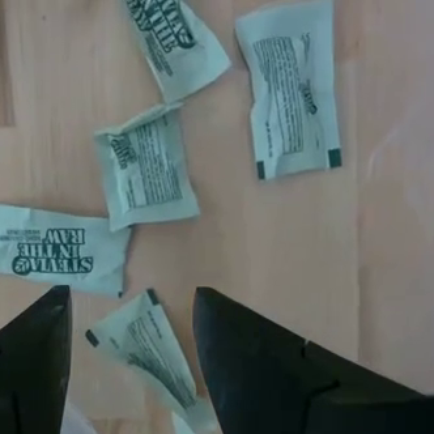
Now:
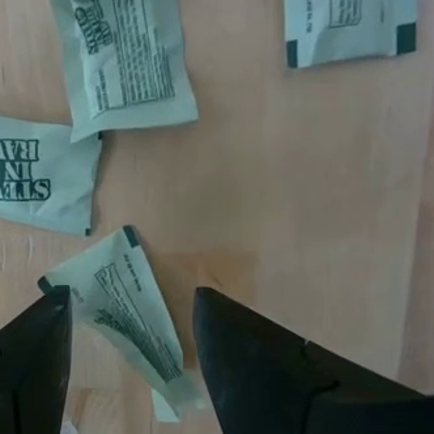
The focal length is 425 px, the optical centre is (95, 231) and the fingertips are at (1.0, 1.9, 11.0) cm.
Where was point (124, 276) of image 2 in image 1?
[148, 327]
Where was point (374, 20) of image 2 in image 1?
[312, 148]
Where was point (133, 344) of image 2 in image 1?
[157, 379]
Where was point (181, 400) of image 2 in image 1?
[196, 423]
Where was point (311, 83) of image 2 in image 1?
[275, 188]
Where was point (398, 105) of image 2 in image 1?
[335, 201]
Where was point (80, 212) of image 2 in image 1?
[114, 279]
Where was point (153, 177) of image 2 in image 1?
[169, 255]
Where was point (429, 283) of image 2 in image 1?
[371, 325]
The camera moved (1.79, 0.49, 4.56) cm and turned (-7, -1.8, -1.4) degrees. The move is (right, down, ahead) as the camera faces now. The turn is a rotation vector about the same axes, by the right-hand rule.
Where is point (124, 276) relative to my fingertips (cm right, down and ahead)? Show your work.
Same point in image 1: (148, 327)
Lens distortion: small
Corrected for the turn = (148, 327) rotated by (7, 1.8, 1.4) degrees = (159, 275)
Disparity in x = 159 - 124 = 35 px
Pixels from centre = 159 - 95 = 64 px
Depth = (focal length × move right - pixels from centre × move ahead) / disparity = (425 × 1.79 - 64 × 4.56) / 35 = (760.75 - 291.84) / 35 = 468.91 / 35 = 13.4 cm
Right of the camera = (x - centre x) × depth / focal length = (124 - 95) × 13.4 / 425 = 0.9 cm
Down from the camera = (y - centre y) × depth / focal length = (276 - 231) × 13.4 / 425 = 1.4 cm
Offset = (right, down, depth) - fingertips = (0.9, 1.4, 13.4) - (1.0, 1.9, 11.0) = (-0.1, -0.5, 2.4) cm
Would closing now pinch that exact spot? no
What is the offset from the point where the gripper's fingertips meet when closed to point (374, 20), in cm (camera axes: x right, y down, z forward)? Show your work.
Same point in image 1: (312, 148)
Lens distortion: small
Corrected for the turn = (312, 148) rotated by (7, 1.8, 1.4) degrees = (339, 96)
Disparity in y = 96 - 20 = 76 px
Pixels from centre = 96 - 231 = -135 px
Depth = (focal length × move down - pixels from centre × move ahead) / disparity = (425 × 0.49 - (-135) × 4.56) / 76 = (208.25 - (-615.6)) / 76 = 823.85 / 76 = 10.8 cm
Right of the camera ≈ 7.2 cm
Down from the camera ≈ -5.5 cm
Offset = (right, down, depth) - fingertips = (7.2, -5.5, 10.8) - (1.0, 1.9, 11.0) = (6.2, -7.4, -0.2) cm
Would closing now pinch that exact spot? no
